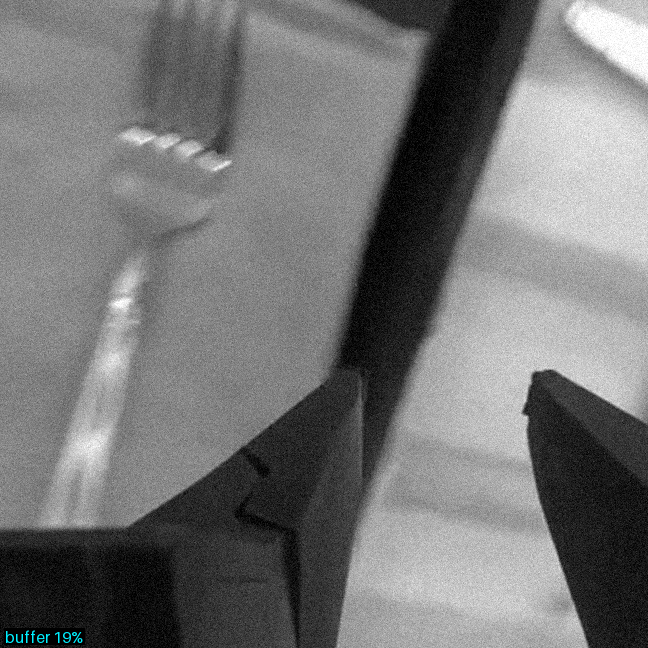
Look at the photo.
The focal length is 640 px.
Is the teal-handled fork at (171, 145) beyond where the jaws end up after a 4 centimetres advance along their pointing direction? yep
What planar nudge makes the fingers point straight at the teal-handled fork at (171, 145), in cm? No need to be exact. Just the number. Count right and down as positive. (-7, -3)
